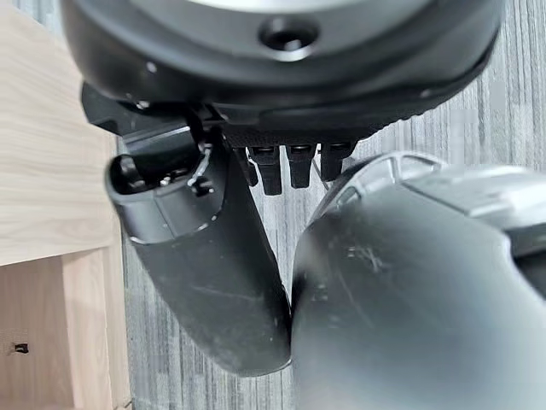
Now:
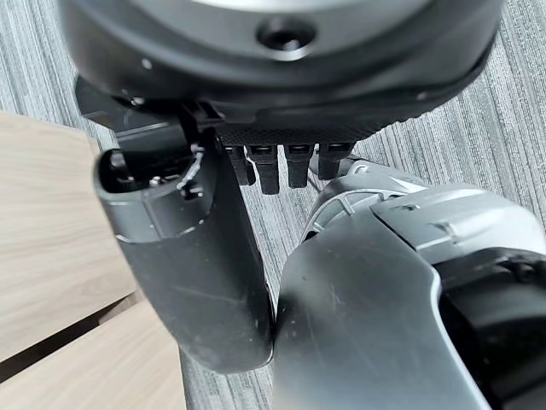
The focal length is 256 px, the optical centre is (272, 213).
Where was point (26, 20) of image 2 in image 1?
out of view
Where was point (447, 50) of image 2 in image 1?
on the gripper
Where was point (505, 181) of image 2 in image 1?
hidden
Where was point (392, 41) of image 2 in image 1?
on the gripper
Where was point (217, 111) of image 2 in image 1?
on the gripper
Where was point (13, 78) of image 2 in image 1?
out of view
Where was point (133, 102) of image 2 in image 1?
on the gripper
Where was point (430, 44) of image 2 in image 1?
on the gripper
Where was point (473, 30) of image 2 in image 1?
on the gripper
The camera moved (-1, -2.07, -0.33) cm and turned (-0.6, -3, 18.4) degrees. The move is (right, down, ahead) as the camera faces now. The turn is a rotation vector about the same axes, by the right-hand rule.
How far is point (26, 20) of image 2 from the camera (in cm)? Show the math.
Match in image 1: out of view, so can't triangulate
Depth by eye ~ 70.8 cm
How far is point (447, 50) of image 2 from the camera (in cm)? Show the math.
Match in image 1: it moves with the camera, so can't triangulate
Depth by eye ~ 5.0 cm
